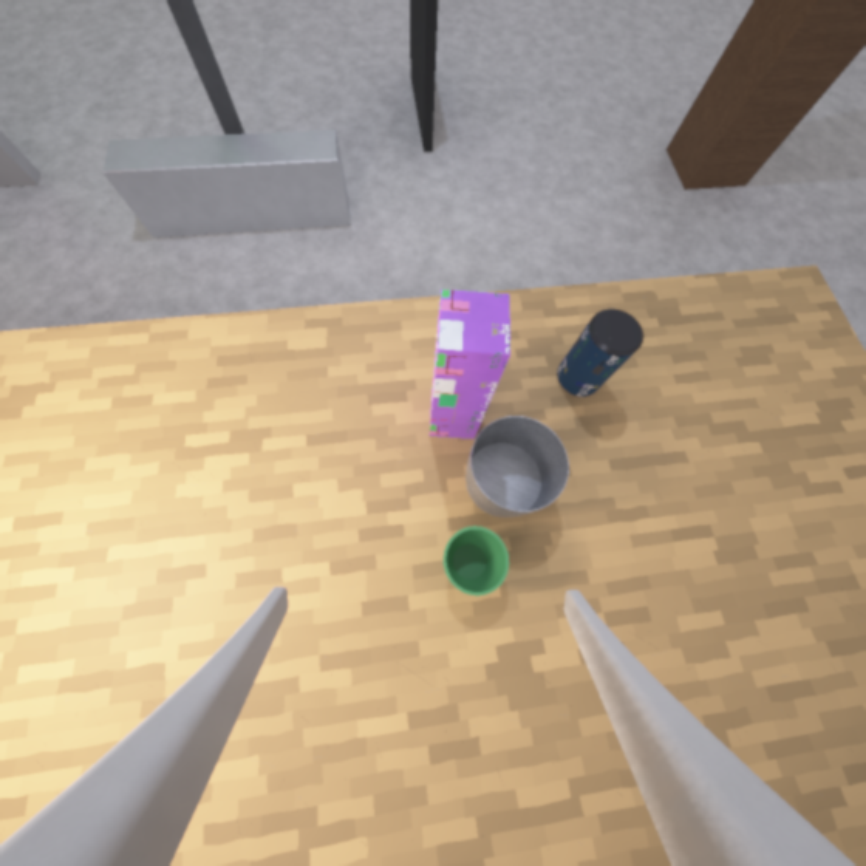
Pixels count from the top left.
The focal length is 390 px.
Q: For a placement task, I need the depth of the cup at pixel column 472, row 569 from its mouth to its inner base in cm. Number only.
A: 5.6
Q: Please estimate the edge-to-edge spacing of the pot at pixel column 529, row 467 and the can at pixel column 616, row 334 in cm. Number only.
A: 11.0
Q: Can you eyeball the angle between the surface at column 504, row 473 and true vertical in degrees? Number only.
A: 90
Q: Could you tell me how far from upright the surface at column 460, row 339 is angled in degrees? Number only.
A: 90
